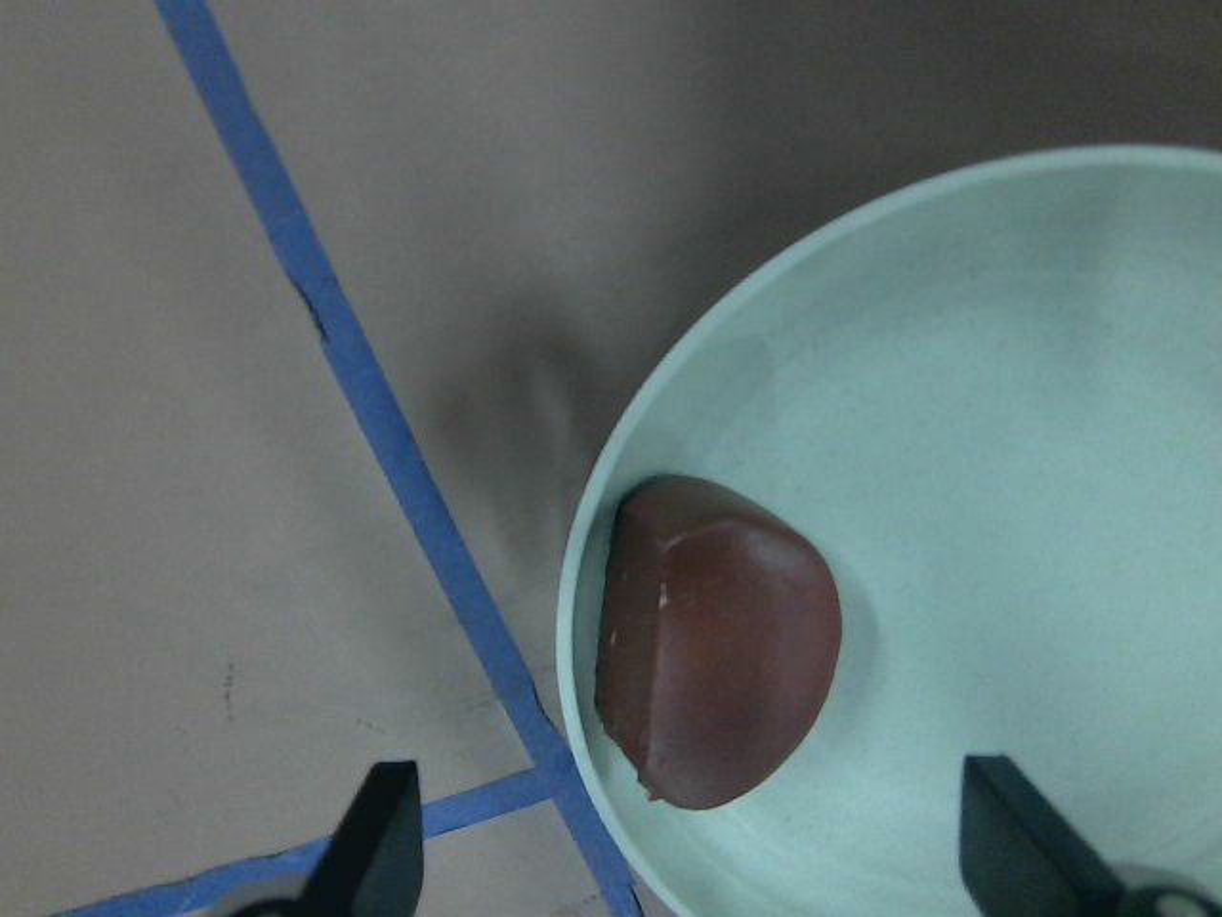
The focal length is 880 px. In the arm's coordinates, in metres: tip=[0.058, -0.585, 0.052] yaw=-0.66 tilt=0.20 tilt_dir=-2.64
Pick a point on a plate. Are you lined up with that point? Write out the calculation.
Plate: at (965, 386)
Going straight down, the gripper lands at: (684, 759)
Gap right in the picture ≈ 0.058 m
Gap up in the picture ≈ 0.063 m
Picture right, in the arm's axes = (cos(yaw), sin(yaw)) = (cos(-0.66), sin(-0.66)) = (0.790, -0.613)
Picture up, in the arm's axes = (-sin(yaw), cos(yaw)) = (0.613, 0.790)
Move = gap right × picture right + gap up × picture up = 0.058 × (0.790, -0.613) + 0.063 × (0.613, 0.790) = (0.084, 0.014) m
Target = tip + move = (0.058, -0.585) + (0.084, 0.014) = (0.142, -0.571) m
Distance to move = √(0.084² + 0.014²) = 0.085 m
Lined up (within 0.02 m)? 0.085 ≥ 0.02, so no
